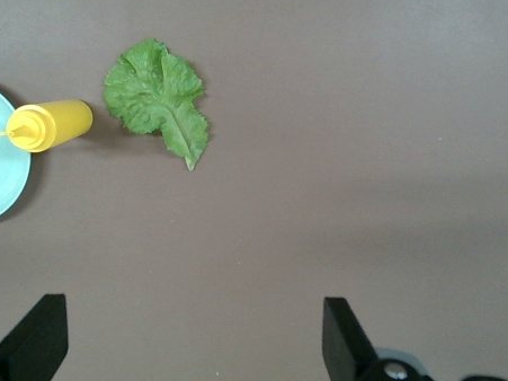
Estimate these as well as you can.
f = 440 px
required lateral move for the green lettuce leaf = left
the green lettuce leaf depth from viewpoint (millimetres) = 549
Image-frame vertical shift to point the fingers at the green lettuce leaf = up
